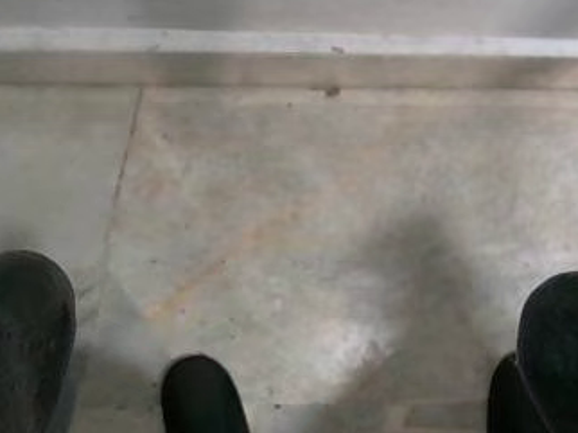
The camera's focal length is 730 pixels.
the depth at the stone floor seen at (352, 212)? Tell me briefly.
0.672 meters from the camera.
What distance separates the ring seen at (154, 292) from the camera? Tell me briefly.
The camera can't see the ring from here.
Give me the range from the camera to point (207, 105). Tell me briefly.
About 0.667 meters.
